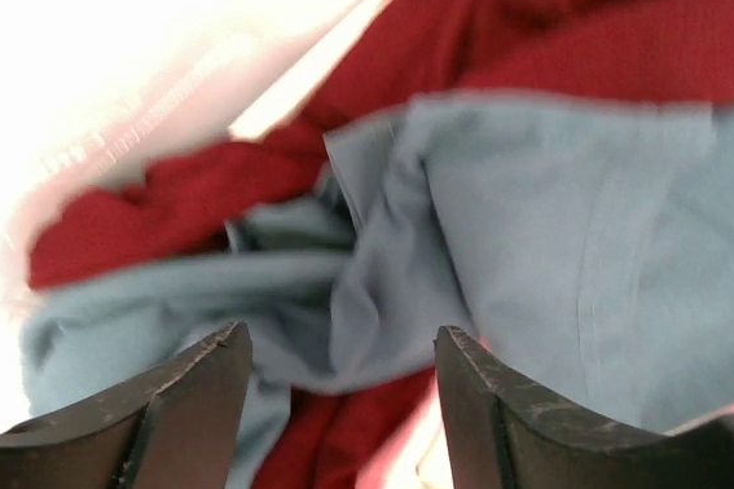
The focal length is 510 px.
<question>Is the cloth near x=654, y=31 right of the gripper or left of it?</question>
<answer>right</answer>
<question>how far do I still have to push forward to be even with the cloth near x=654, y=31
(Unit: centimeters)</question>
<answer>6.1 centimeters</answer>
